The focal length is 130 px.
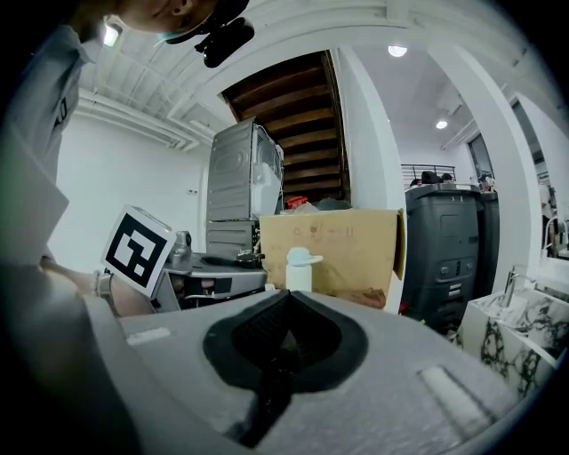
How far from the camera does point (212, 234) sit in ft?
3.358

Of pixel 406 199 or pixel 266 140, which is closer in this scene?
pixel 406 199

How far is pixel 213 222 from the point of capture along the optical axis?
101.9 centimetres

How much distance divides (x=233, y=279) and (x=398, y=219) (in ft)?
1.635

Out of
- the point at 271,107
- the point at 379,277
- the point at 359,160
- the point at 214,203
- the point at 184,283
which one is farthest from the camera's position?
the point at 271,107

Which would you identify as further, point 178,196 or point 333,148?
point 178,196

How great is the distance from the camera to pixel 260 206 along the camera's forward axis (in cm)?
94.1

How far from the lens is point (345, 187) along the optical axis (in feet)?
7.143

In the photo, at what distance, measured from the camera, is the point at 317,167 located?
6.688 feet

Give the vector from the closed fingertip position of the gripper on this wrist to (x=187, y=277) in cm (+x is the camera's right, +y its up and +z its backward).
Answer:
(-10.2, -0.5, -1.3)

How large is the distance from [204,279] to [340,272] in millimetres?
434

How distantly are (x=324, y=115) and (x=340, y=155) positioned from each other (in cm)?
58.7

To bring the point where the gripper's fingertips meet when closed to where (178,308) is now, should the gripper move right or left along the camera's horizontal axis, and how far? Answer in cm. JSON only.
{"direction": "left", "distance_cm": 10.6}

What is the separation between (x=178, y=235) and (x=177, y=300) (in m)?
0.084

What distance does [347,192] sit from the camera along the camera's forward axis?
226.5cm

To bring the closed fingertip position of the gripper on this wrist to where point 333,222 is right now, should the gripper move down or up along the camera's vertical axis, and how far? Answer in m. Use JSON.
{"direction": "up", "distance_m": 0.057}

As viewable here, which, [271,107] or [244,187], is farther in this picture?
[271,107]

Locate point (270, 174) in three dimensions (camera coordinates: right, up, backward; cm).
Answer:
(-14.1, 40.4, -105.6)

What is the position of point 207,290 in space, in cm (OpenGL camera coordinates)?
(-9.4, -7.8, -13.4)

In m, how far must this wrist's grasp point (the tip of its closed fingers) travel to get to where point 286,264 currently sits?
0.421

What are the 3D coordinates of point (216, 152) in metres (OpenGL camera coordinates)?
(-0.633, 0.635, -1.028)

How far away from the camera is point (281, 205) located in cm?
122.2

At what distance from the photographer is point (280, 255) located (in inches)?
20.52

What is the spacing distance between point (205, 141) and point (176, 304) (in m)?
2.690

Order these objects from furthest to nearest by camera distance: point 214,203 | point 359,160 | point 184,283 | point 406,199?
1. point 359,160
2. point 214,203
3. point 406,199
4. point 184,283

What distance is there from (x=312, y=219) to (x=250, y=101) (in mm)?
1853

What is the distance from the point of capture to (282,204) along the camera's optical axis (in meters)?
1.241
